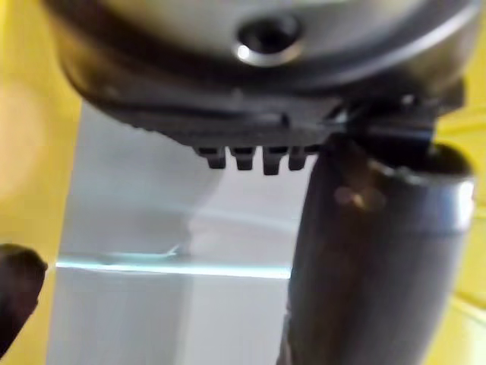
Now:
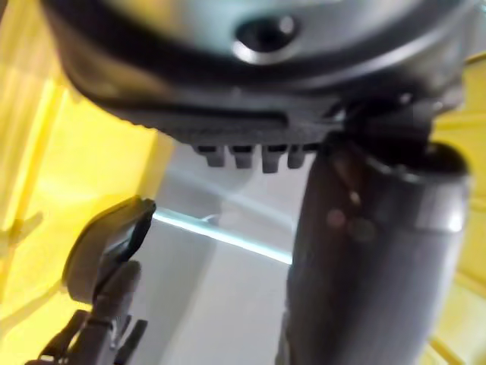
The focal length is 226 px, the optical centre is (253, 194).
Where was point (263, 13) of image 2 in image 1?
moved
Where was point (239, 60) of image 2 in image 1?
moved
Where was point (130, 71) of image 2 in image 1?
moved
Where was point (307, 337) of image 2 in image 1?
on the gripper
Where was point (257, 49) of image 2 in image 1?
moved
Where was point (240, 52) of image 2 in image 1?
moved
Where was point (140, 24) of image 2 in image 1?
on the gripper
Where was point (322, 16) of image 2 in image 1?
moved
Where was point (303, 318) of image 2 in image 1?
on the gripper
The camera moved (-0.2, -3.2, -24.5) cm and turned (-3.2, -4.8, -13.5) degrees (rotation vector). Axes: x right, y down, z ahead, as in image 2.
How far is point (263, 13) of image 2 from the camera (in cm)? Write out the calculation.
In image 1: it moved, so can't triangulate
Depth by eye ≈ 4.0 cm
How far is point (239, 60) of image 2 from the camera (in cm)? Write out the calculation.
In image 1: it moved, so can't triangulate
Depth by eye ≈ 4.4 cm
